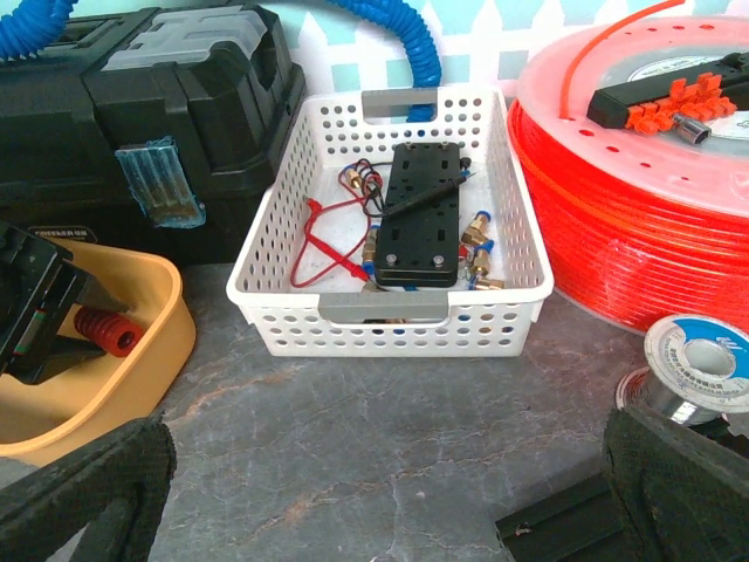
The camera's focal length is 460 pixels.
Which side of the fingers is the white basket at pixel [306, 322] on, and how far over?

Left by 4.9 centimeters.

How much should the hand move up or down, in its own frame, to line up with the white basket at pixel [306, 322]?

Down by 9.3 centimeters.

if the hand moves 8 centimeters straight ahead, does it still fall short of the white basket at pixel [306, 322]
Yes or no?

Yes.

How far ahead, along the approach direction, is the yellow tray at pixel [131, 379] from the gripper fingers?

Roughly 15.7 centimeters.

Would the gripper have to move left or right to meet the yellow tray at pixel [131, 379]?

Left.

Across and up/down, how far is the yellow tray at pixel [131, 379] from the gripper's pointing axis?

Left by 15.8 centimeters, down by 11.6 centimeters.

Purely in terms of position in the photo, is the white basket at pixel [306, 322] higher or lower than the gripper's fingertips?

Higher.

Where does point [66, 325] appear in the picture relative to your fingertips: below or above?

Above.

